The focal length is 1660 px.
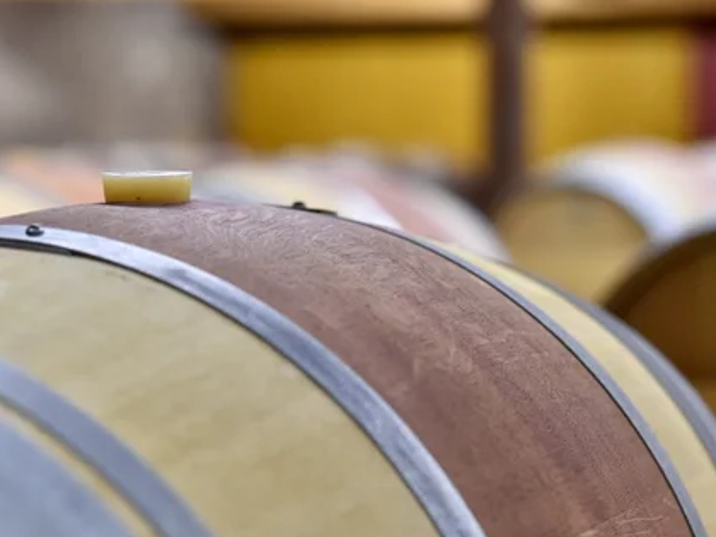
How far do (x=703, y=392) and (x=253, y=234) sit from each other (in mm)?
1396

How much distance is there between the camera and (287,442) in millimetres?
1293

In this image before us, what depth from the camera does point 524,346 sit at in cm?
160

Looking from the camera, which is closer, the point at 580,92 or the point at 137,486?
the point at 137,486

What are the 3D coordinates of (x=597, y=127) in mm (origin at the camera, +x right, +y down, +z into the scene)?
(2397, -1416, 16634)

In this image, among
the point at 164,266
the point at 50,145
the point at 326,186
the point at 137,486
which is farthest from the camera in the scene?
the point at 50,145

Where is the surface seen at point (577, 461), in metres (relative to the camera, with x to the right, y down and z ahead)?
(0.20, 0.18, 1.52)

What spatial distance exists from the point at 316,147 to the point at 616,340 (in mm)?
15315

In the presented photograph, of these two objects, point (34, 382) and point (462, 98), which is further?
point (462, 98)

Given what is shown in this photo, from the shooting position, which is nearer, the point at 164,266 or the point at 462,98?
the point at 164,266

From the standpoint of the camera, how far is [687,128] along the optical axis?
1647cm

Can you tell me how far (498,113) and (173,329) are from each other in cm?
719

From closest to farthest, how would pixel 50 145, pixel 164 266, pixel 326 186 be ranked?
1. pixel 164 266
2. pixel 326 186
3. pixel 50 145

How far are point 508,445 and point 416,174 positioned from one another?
8538 mm

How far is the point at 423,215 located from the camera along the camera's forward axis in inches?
169

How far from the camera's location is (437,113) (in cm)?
1694

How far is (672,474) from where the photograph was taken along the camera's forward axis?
166 centimetres

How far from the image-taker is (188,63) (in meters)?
17.2

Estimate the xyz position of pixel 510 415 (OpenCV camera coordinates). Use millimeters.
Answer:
(136, 130, 1474)

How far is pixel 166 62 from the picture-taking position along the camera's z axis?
55.2 feet

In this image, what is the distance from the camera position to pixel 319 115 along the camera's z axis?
17194mm

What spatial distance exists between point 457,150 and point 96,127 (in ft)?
12.4

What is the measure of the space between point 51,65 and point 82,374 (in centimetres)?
1409
